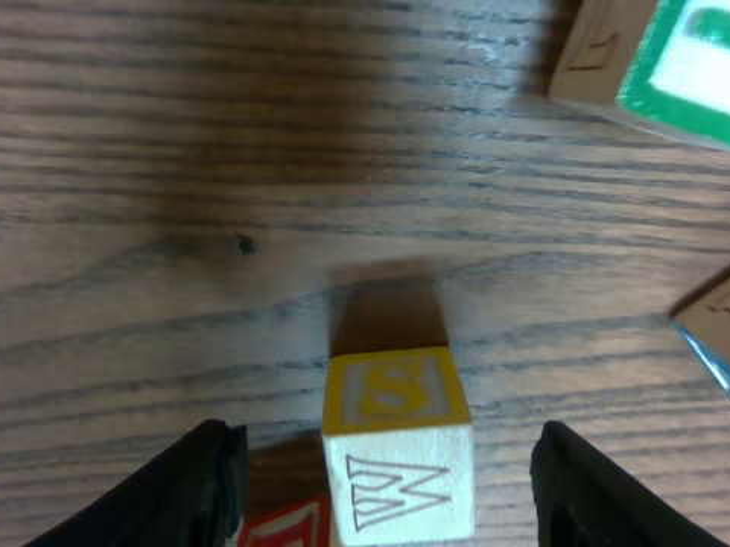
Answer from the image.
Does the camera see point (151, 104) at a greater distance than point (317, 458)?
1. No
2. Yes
1. No
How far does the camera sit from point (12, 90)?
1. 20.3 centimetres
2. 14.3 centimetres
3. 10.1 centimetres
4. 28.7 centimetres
3. 10.1 centimetres
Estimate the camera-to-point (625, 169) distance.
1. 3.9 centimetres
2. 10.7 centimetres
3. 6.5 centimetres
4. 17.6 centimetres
2. 10.7 centimetres
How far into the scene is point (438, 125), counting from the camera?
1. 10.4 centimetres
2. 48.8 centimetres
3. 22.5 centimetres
1. 10.4 centimetres
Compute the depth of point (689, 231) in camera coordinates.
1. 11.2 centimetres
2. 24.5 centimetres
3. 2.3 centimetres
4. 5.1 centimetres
1. 11.2 centimetres
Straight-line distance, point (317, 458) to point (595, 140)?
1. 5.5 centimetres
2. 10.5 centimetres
2. 10.5 centimetres
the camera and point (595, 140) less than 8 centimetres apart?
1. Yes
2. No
2. No
